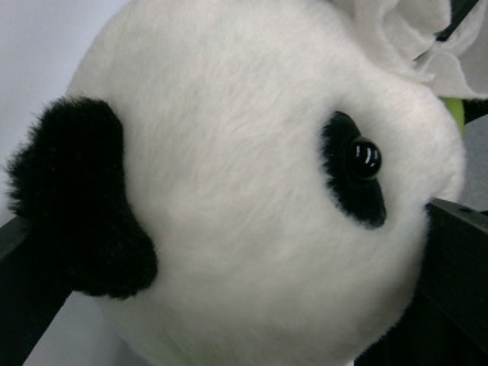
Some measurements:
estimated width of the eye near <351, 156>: 11 millimetres
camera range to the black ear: 59 millimetres
